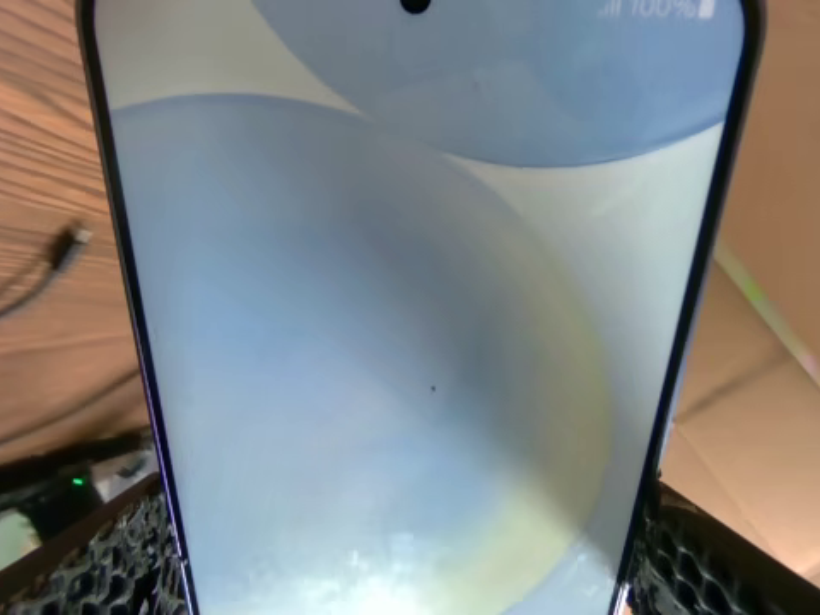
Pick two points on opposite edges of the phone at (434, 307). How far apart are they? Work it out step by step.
Real span ≈ 7.6 cm
Edge pixels: (132, 307), (694, 307)
Apparent span = 694 - 132 = 562 px
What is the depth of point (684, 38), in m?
0.061
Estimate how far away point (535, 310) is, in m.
0.075
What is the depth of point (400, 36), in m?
0.062
